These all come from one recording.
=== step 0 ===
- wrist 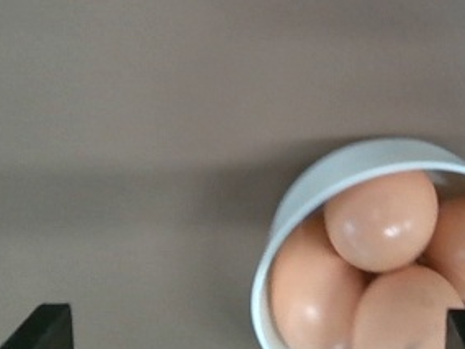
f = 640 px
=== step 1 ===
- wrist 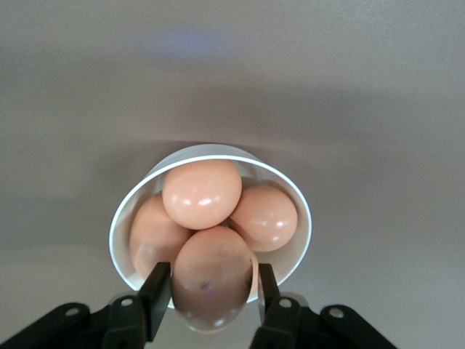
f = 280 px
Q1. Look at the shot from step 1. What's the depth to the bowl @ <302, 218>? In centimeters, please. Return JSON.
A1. {"result_cm": 17.1}

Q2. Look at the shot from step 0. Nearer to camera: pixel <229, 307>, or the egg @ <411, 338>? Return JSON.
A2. {"result": "egg @ <411, 338>"}

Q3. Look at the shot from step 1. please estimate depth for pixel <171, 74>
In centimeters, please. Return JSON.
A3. {"result_cm": 15.8}

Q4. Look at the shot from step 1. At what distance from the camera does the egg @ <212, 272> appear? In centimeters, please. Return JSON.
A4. {"result_cm": 13.2}

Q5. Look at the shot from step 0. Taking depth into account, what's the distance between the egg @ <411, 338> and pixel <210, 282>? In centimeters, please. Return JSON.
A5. {"result_cm": 10.9}

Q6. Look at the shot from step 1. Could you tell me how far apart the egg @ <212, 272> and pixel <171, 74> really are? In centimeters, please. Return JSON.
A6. {"result_cm": 10.9}

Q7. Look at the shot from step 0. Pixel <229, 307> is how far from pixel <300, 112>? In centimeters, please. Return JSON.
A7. {"result_cm": 10.1}

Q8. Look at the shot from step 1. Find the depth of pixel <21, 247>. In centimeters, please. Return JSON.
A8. {"result_cm": 19.7}

